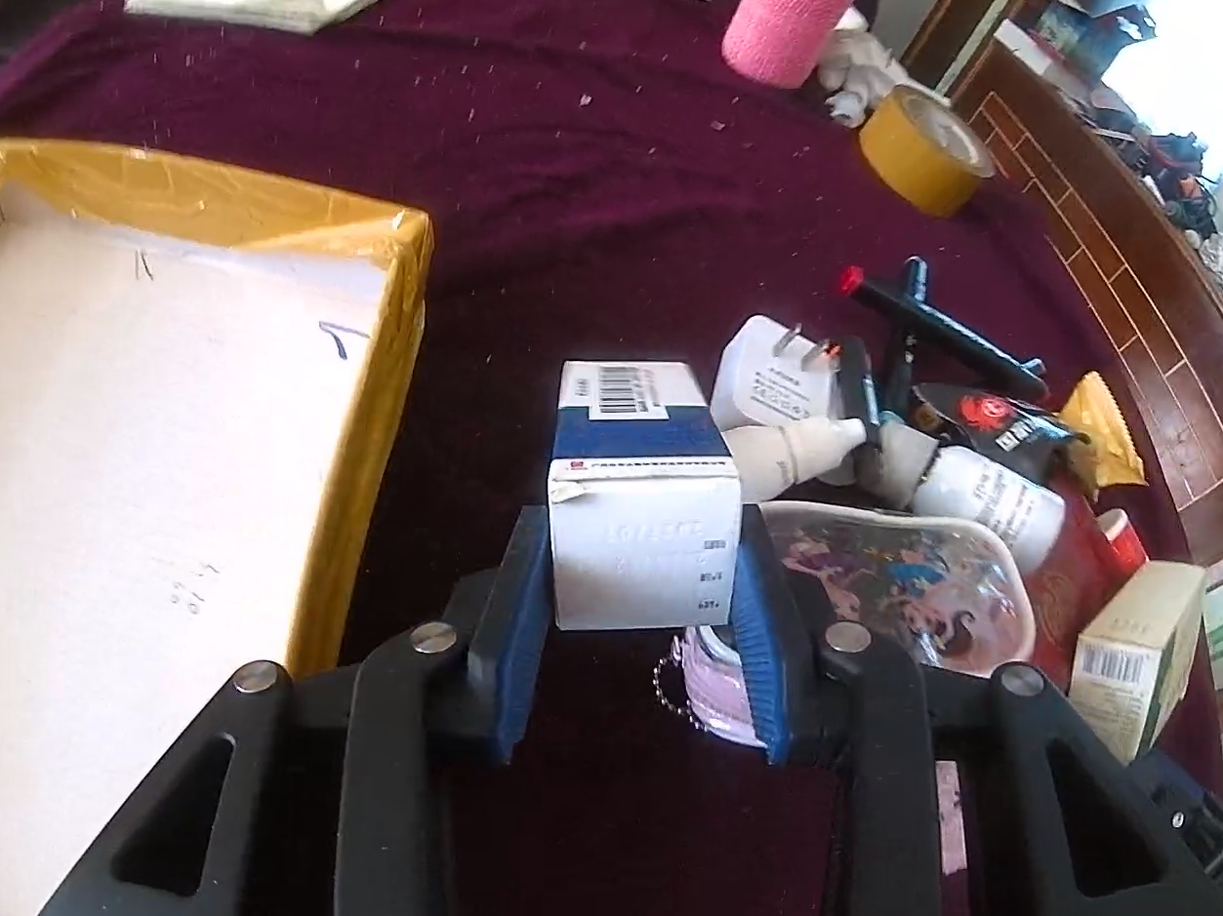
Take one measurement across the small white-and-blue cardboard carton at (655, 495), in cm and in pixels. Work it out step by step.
Physical size: about 3.5 cm
Endpoints: (547, 495), (741, 495)
Apparent size = 741 - 547 = 194 px
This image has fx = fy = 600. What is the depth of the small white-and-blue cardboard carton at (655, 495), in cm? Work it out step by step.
Depth = focal length * physical size / apparent size = 600 * 3.5 / 194 = 10.8 cm
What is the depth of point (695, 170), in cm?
31.3
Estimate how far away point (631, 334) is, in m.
0.228
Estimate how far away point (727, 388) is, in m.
0.206
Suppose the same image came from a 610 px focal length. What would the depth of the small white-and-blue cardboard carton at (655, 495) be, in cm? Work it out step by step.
Depth = focal length * physical size / apparent size = 610 * 3.5 / 194 = 11.0 cm
